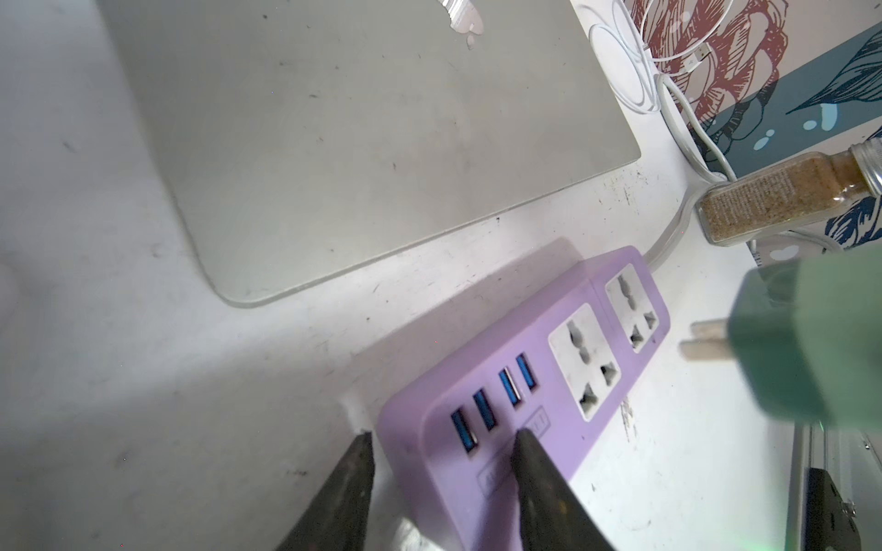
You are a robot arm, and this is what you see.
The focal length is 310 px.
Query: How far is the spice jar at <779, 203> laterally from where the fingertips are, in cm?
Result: right: 29.8 cm
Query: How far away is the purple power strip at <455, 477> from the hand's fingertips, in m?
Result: 0.012 m
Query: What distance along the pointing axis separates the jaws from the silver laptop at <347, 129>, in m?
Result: 0.064 m
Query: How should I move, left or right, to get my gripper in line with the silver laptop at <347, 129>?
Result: left
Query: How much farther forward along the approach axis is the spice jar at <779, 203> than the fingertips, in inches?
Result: 8.0 in
